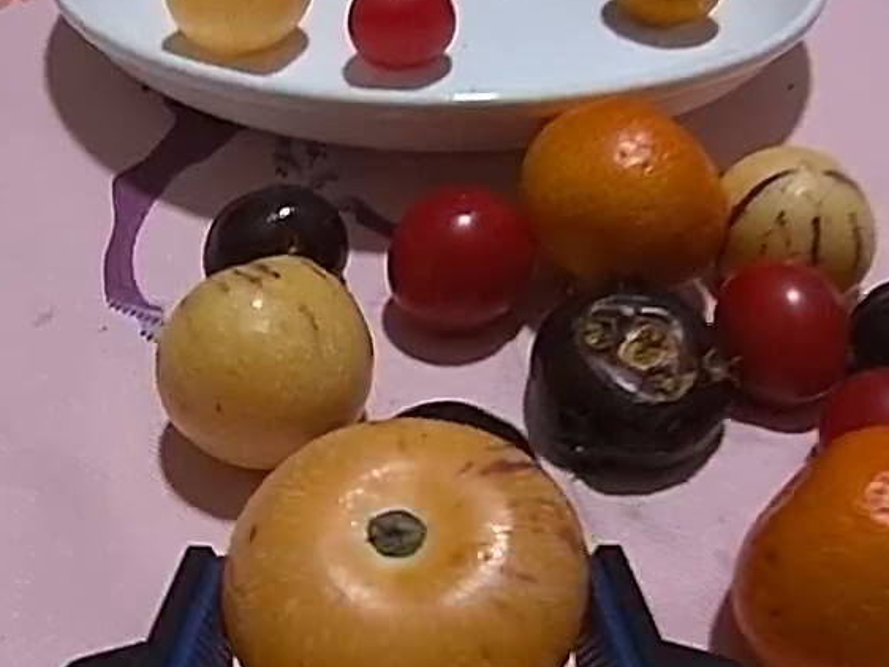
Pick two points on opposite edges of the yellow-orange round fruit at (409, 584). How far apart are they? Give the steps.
True span ≈ 4.2 cm
Opposite edges: (223, 584), (586, 584)
Span in pixels = 586 - 223 = 363 px
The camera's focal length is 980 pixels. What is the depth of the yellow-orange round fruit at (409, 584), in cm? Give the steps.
Distance = focal length × true span / span in pixels = 980 × 4.2 / 363 = 11.3 cm
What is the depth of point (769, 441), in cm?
19.1
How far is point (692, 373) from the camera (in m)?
0.181
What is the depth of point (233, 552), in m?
0.114
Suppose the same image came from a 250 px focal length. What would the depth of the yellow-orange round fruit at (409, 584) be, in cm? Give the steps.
Distance = focal length × true span / span in pixels = 250 × 4.2 / 363 = 2.9 cm
